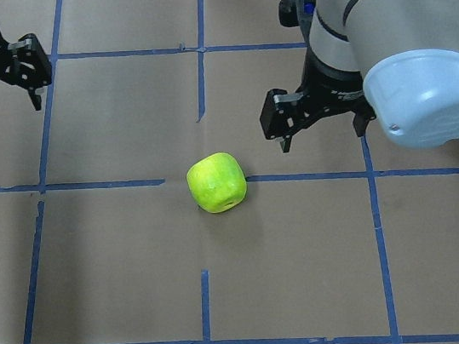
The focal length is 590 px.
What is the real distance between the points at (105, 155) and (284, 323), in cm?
36.3
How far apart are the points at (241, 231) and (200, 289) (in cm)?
10.2
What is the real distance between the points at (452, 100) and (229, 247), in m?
0.49
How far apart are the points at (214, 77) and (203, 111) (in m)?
0.06
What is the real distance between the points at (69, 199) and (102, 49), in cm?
27.0
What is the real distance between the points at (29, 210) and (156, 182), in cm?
19.1
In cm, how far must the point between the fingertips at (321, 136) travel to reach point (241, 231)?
19.9
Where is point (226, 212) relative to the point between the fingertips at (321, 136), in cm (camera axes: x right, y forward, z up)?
-10.6, 14.5, -9.6
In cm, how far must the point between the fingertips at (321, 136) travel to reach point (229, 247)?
21.5
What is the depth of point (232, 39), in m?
0.99
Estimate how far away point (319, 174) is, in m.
0.88
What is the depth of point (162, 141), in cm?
91.5
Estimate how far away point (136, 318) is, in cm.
80.2
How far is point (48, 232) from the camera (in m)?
0.86
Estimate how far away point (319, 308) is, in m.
0.80
